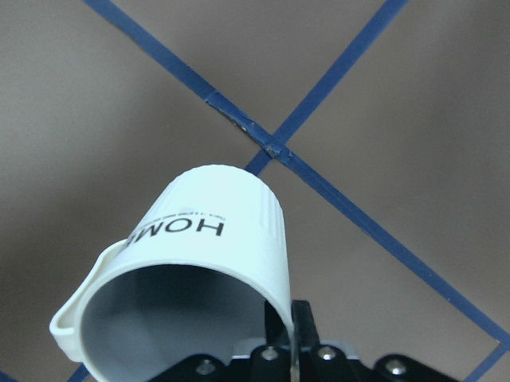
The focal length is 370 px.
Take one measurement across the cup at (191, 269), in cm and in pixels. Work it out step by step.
True span ≈ 9.0 cm
Endpoints: (72, 294), (285, 250)
Span in the image = √((285 − 72)² + (294 − 250)²) = 217 px
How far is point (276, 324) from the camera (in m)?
0.135
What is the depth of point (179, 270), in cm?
21.2
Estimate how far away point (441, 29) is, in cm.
22.9
